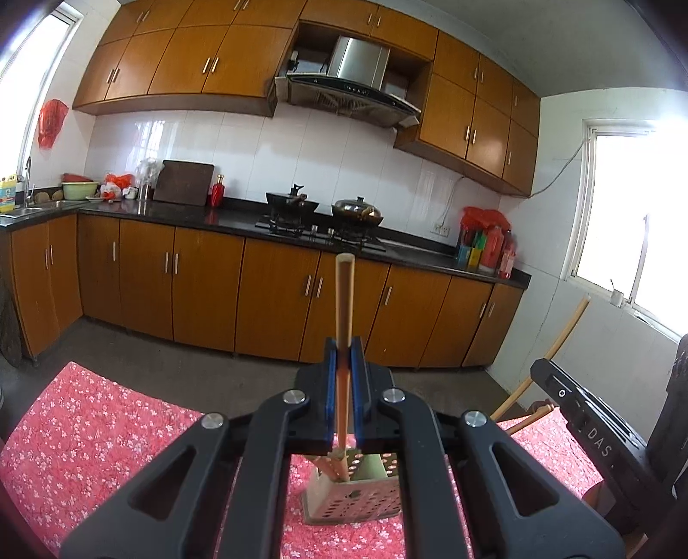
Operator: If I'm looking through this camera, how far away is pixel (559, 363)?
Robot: Roughly 124.2 cm.
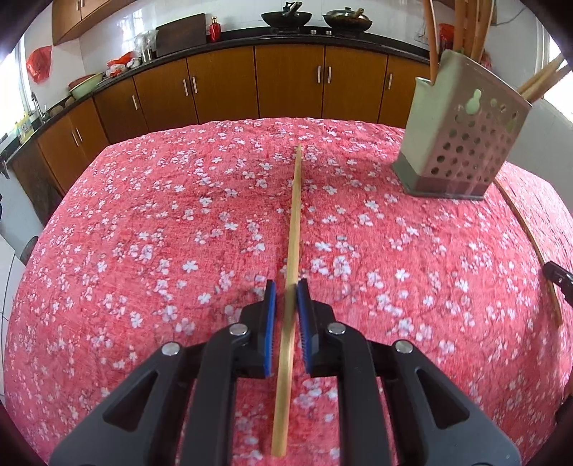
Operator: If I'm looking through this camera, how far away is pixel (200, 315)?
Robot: Roughly 11.8 cm.
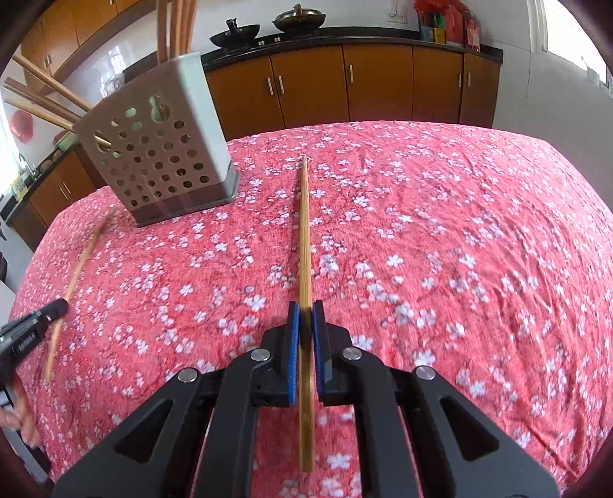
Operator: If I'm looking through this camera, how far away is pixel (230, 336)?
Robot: Roughly 12.8 cm.
